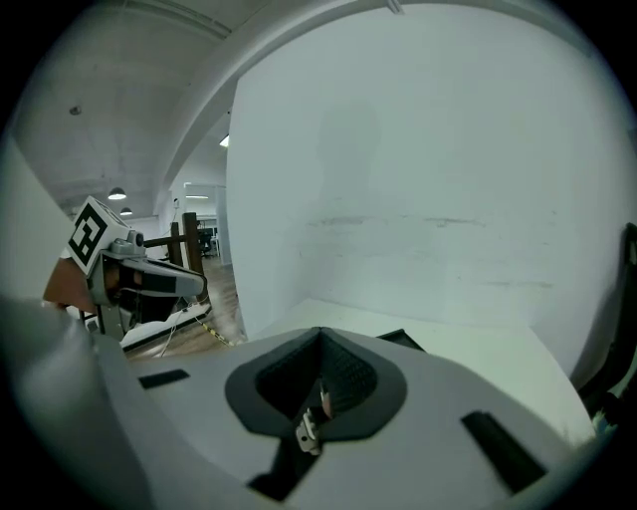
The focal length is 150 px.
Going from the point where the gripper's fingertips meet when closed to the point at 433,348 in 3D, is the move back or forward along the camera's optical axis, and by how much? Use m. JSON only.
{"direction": "forward", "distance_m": 0.174}

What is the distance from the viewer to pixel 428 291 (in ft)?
1.202

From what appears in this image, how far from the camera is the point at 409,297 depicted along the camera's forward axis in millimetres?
397

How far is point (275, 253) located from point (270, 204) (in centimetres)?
21.1

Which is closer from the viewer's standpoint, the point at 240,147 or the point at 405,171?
the point at 405,171

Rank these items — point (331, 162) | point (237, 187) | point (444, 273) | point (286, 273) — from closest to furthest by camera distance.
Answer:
point (444, 273) < point (331, 162) < point (286, 273) < point (237, 187)

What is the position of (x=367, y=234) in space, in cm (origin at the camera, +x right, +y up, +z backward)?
(13.5, 6.0, -43.1)

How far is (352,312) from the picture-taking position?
1.525ft

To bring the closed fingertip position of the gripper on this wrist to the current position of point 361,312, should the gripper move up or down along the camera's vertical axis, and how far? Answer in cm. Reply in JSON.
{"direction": "down", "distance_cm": 13.3}

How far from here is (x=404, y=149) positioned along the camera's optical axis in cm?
33.2

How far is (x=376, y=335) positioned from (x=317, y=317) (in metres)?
0.187

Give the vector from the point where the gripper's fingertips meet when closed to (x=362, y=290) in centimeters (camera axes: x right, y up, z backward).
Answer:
(13.8, -6.1, -36.1)

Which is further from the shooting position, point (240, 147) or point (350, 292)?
point (240, 147)

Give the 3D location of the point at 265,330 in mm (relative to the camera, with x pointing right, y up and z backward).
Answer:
(-162, -215, -388)

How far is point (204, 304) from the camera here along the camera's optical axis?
5.348 ft

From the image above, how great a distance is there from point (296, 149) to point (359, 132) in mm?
245

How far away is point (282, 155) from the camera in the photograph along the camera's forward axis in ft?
1.742

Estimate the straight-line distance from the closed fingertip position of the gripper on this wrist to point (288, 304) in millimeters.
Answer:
593

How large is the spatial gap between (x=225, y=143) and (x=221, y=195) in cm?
169.5

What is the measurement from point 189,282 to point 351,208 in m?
0.424

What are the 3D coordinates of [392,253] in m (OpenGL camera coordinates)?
(0.200, 0.004, -0.404)

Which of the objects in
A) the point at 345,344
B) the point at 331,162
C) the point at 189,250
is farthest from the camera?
the point at 189,250

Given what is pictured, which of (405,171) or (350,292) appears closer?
(405,171)

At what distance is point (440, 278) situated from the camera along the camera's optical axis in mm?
346

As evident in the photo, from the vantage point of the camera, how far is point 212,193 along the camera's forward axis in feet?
12.092

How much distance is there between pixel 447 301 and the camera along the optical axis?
13.45 inches

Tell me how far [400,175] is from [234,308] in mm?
2244
